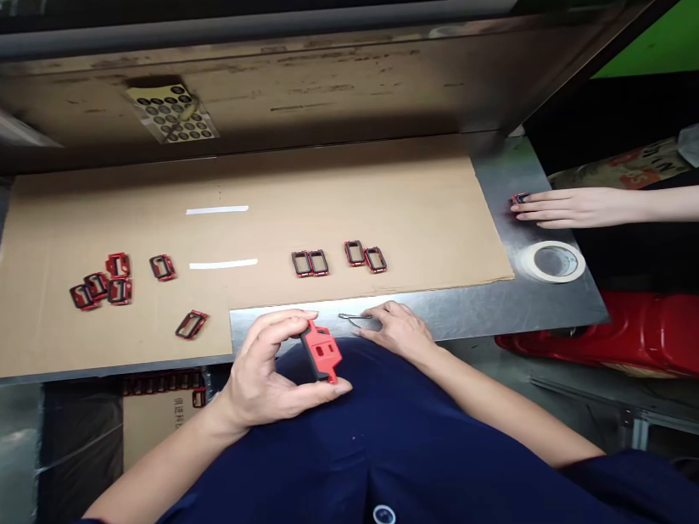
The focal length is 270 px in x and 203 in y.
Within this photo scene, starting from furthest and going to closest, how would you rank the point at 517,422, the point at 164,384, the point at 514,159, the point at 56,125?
1. the point at 164,384
2. the point at 514,159
3. the point at 56,125
4. the point at 517,422

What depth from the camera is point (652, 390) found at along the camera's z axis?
1570 mm

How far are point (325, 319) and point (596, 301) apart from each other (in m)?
0.517

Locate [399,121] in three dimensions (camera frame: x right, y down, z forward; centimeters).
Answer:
(9.6, -37.0, 56.1)

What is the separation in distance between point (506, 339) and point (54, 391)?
159.1cm

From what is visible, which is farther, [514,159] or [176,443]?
[514,159]

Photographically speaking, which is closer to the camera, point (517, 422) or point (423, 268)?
point (517, 422)

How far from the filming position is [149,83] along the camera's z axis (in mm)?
355

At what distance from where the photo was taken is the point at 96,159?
48.3 cm

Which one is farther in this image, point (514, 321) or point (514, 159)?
point (514, 159)

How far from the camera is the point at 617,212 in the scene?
1.580 feet

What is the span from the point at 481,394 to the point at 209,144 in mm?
717

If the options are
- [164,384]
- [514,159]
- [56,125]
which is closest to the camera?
[56,125]

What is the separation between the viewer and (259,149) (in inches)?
21.94

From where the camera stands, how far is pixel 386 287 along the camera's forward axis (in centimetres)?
52.7

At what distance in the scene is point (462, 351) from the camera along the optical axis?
1327 millimetres

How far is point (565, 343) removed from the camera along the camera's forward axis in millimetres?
1109

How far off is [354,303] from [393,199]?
293 millimetres

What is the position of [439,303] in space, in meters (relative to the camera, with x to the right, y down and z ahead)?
(0.166, 0.105, 0.533)

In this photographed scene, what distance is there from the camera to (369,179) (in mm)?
590

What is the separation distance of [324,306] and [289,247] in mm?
170

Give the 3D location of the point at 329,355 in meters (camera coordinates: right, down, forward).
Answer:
(-0.017, 0.096, 0.202)

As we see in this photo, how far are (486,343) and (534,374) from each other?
12.96 inches
